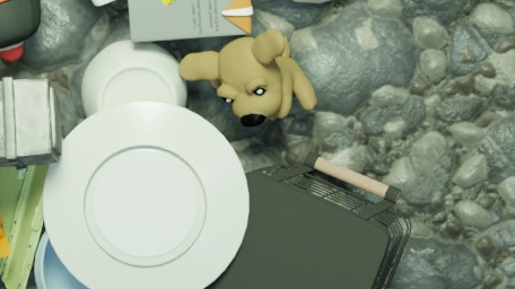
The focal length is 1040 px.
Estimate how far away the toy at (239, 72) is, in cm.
106.3
